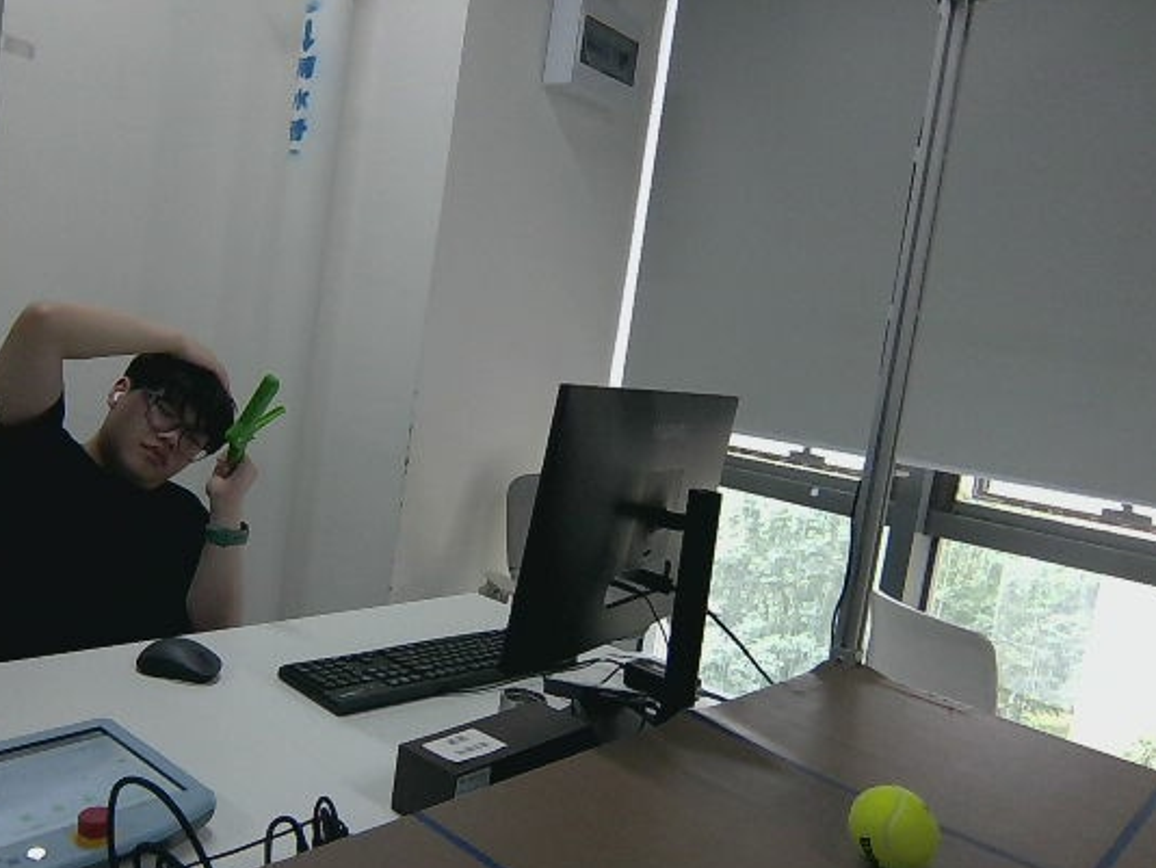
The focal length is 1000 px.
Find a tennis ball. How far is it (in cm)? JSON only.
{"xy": [895, 830], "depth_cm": 79.5}
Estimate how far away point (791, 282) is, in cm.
276.4
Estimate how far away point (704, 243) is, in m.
2.917
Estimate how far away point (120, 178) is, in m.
2.469
